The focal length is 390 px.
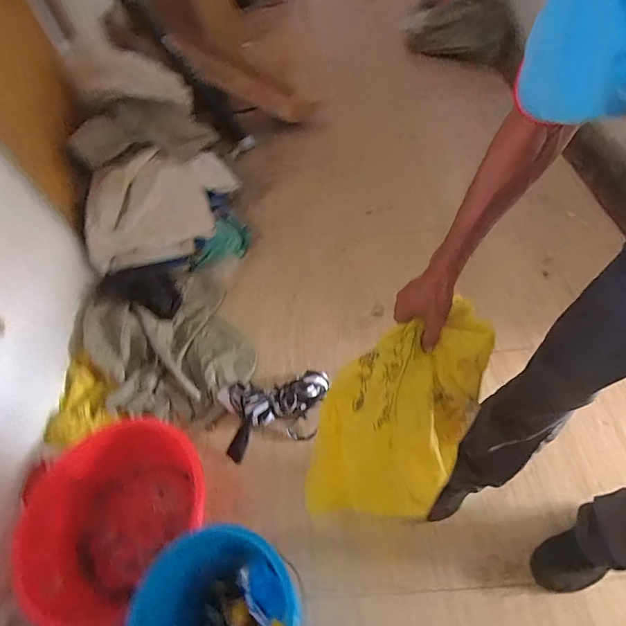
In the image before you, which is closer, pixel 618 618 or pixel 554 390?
pixel 554 390

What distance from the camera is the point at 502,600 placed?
883 mm

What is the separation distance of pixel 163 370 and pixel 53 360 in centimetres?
41.3

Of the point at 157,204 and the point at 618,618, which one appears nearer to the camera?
the point at 618,618

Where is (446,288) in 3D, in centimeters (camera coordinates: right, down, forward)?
(18.0, -3.3, 53.0)

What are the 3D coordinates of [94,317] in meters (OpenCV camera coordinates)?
(-0.758, 0.016, 1.369)

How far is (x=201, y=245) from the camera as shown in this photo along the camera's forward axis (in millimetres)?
1534

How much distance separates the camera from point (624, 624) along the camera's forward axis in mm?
832

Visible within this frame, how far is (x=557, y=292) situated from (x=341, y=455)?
3.795 ft

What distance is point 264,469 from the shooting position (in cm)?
113.0

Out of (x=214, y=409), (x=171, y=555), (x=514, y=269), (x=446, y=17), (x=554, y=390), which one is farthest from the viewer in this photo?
(x=446, y=17)

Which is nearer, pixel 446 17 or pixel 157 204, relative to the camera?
pixel 157 204

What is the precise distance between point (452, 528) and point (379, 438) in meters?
0.56

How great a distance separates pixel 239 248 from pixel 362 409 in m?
1.14

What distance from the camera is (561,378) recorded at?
0.56 meters

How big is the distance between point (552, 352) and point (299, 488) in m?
0.78

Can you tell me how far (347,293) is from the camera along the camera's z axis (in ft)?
4.91

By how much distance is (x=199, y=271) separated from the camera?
1.53 meters

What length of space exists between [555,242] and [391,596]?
1.22 m

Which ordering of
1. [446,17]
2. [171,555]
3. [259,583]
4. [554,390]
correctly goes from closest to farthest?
[554,390], [171,555], [259,583], [446,17]

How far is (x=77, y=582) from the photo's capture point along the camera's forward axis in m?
1.01

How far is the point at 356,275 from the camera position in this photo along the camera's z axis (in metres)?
1.55

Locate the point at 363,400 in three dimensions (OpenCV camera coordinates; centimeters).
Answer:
(7.7, 13.3, 60.0)
